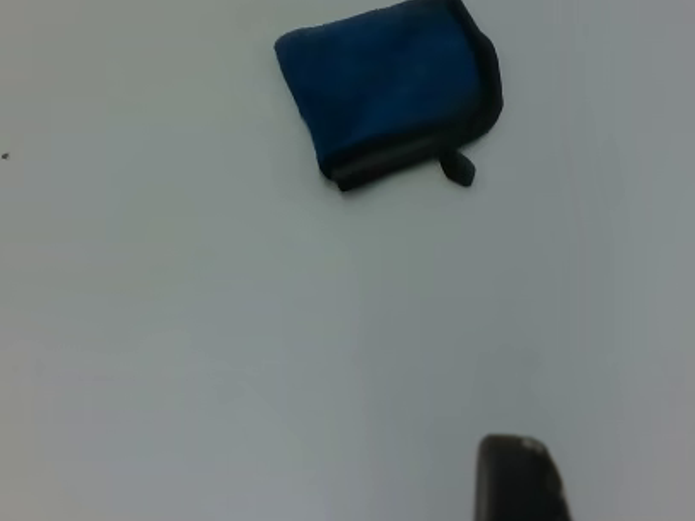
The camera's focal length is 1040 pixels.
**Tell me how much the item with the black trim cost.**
Can't tell from the photo.

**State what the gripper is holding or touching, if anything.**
Nothing visible

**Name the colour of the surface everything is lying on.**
The surface is a pale greyish white.

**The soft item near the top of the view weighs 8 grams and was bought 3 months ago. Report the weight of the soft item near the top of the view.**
It weighs 8 grams.

**Estimate the camera's range to the point at 386,349. (Unit: inches)**
20.1in from the camera.

